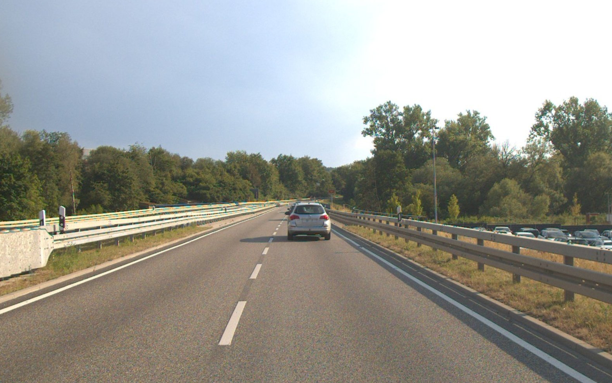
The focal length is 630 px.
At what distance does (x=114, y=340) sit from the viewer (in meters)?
7.12

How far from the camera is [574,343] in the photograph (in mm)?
6702

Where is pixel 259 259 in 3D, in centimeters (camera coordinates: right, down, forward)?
(-138, 192, 1876)

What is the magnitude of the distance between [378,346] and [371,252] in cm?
1473

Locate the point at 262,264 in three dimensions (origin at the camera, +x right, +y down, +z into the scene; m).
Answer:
(-1.19, 1.88, 17.16)

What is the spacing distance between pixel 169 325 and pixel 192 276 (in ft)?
19.2

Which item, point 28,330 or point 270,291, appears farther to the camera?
point 270,291

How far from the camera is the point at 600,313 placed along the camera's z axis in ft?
25.6

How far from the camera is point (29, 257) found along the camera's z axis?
40.6ft

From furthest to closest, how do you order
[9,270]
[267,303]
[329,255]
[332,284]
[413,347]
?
1. [329,255]
2. [332,284]
3. [9,270]
4. [267,303]
5. [413,347]

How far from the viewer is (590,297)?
7.34 metres

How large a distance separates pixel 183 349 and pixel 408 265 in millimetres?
10095

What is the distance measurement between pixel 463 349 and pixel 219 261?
11726mm

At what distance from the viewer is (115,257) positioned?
709 inches

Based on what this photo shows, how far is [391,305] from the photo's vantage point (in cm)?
991

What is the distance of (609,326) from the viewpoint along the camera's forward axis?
7086mm

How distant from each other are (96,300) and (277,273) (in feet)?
17.6

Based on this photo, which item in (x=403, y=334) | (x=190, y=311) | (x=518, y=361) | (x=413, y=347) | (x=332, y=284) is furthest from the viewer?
(x=332, y=284)

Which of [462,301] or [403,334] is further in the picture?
[462,301]

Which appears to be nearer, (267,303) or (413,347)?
(413,347)

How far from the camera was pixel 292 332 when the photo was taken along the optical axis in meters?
7.71

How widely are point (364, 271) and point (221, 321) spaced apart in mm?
7412

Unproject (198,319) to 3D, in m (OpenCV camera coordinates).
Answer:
(-1.47, 1.66, 8.63)
